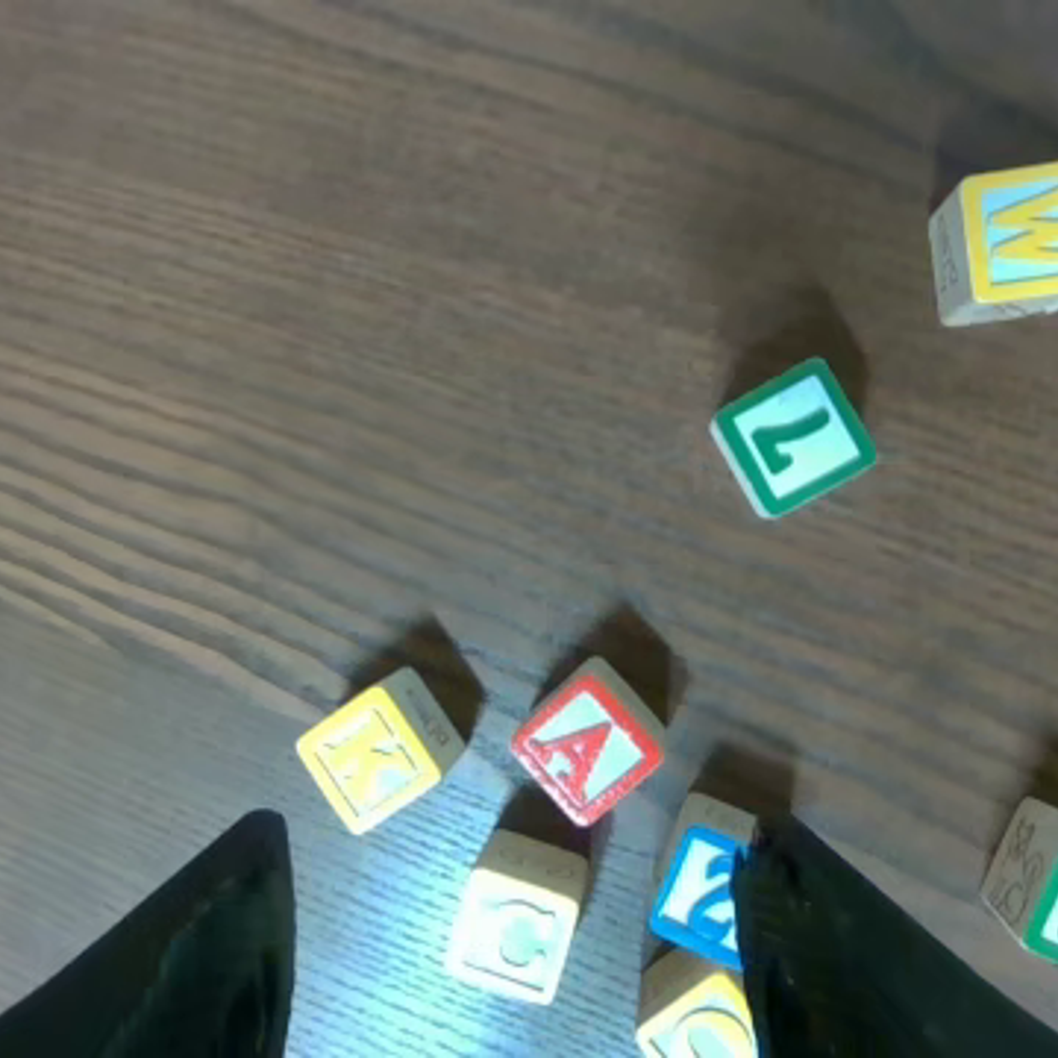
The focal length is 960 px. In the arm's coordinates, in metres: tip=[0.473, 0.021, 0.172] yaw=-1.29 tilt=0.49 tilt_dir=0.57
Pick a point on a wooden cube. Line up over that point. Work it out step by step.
Wooden cube: at (515, 924)
Going straight down, the gripper lands at: (589, 671)
Error right in the picture ≈ -0.018 m
Error up in the picture ≈ -0.066 m
Picture right, in the arm's axes = (cos(yaw), sin(yaw)) = (cos(-1.29), sin(-1.29)) = (0.277, -0.961)
Picture up, in the arm's axes = (-sin(yaw), cos(yaw)) = (0.961, 0.277)
Move = error right × picture right + error up × picture up = -0.018 × (0.277, -0.961) + (-0.066) × (0.961, 0.277) = (-0.068, -0.001) m
Target = tip + move = (0.473, 0.021) + (-0.068, -0.001) = (0.405, 0.020) m
Distance to move = √((-0.068)² + (-0.001)²) = 0.068 m
Lined up before moving (within 0.02 m)? 0.068 ≥ 0.02, so no
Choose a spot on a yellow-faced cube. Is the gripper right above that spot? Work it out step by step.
Yellow-faced cube: at (377, 750)
Going straight down, the gripper lands at: (589, 671)
Error right in the picture ≈ -0.055 m
Error up in the picture ≈ -0.023 m
Picture right, in the arm's axes = (cos(yaw), sin(yaw)) = (cos(-1.29), sin(-1.29)) = (0.277, -0.961)
Picture up, in the arm's axes = (-sin(yaw), cos(yaw)) = (0.961, 0.277)
Move = error right × picture right + error up × picture up = -0.055 × (0.277, -0.961) + (-0.023) × (0.961, 0.277) = (-0.037, 0.046) m
Target = tip + move = (0.473, 0.021) + (-0.037, 0.046) = (0.436, 0.067) m
Distance to move = √((-0.037)² + 0.046²) = 0.059 m
Lined up (within 0.02 m)? 0.059 ≥ 0.02, so no
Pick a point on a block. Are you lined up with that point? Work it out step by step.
Block: at (1018, 233)
Going straight down, the gripper lands at: (589, 671)
Error right in the picture ≈ 0.099 m
Error up in the picture ≈ 0.107 m
Picture right, in the arm's axes = (cos(yaw), sin(yaw)) = (cos(-1.29), sin(-1.29)) = (0.277, -0.961)
Picture up, in the arm's axes = (-sin(yaw), cos(yaw)) = (0.961, 0.277)
Move = error right × picture right + error up × picture up = 0.099 × (0.277, -0.961) + 0.107 × (0.961, 0.277) = (0.130, -0.066) m
Target = tip + move = (0.473, 0.021) + (0.130, -0.066) = (0.603, -0.045) m
Distance to move = √(0.130² + (-0.066)²) = 0.146 m
Lined up (within 0.02 m)? 0.146 ≥ 0.02, so no
